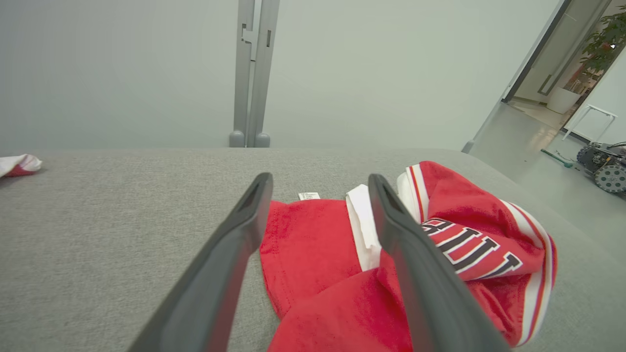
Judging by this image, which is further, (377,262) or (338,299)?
(377,262)

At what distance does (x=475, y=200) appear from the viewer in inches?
8.49

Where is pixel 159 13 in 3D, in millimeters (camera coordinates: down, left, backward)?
(-302, 299, -449)

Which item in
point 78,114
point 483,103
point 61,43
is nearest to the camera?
point 61,43

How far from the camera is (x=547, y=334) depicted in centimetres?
21.5

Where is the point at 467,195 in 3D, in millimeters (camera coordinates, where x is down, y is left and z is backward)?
(26, -150, -227)

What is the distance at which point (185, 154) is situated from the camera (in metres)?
0.320

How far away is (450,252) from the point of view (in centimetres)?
17.4

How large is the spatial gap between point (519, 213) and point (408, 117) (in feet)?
2.259

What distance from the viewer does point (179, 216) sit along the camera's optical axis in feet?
0.748

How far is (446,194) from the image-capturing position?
0.241 meters

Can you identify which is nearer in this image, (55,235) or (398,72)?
(55,235)

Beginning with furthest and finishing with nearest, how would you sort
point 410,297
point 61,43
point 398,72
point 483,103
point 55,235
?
point 483,103 > point 398,72 > point 61,43 > point 55,235 > point 410,297

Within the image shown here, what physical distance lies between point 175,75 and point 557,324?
0.731 m

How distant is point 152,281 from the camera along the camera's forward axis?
0.175 meters

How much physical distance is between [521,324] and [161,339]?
0.771 ft

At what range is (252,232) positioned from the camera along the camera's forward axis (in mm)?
79

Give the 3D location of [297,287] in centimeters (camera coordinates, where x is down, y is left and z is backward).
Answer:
(9.5, 1.2, -18.9)

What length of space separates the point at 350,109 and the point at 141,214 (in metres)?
0.620

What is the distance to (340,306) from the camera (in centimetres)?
16.5

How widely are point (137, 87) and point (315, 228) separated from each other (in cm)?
52.9

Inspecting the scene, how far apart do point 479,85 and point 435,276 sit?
104.4 centimetres

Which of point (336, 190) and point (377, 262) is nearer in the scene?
point (377, 262)
